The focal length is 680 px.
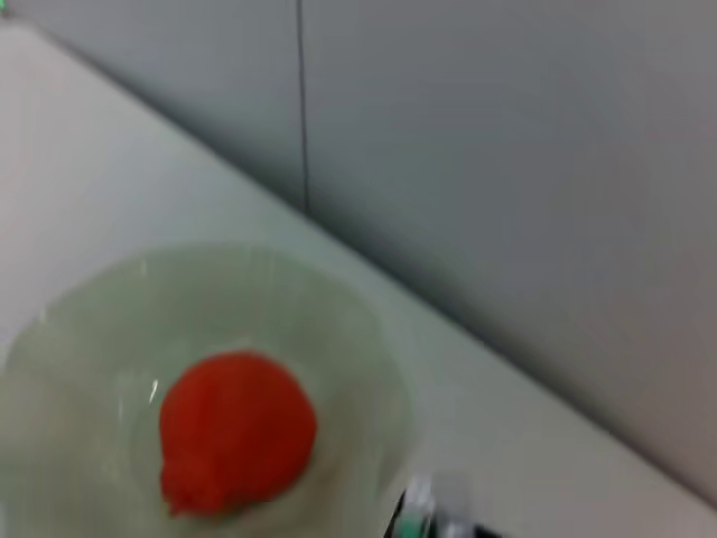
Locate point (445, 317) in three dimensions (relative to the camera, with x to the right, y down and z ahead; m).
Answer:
(0.060, 0.036, 0.516)

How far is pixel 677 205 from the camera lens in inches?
13.07

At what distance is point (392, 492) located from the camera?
0.387m

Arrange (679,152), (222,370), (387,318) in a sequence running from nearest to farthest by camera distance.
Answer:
(679,152)
(222,370)
(387,318)

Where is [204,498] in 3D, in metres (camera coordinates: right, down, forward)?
(-0.079, 0.111, 0.333)

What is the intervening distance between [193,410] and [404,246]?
217 millimetres

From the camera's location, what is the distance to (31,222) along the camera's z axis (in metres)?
0.515

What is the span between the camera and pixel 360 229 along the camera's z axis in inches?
21.05

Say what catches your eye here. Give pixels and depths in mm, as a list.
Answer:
- orange (236, 430): 341 mm

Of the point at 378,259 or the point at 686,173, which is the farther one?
the point at 378,259

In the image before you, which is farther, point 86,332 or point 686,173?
point 86,332

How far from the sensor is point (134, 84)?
2.090 feet

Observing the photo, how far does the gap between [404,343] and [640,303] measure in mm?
150

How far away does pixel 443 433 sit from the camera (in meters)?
0.413

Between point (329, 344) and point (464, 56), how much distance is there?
0.597 ft

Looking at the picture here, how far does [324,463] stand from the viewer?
1.261 ft

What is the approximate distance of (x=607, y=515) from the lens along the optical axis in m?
0.385

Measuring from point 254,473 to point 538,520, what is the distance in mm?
161
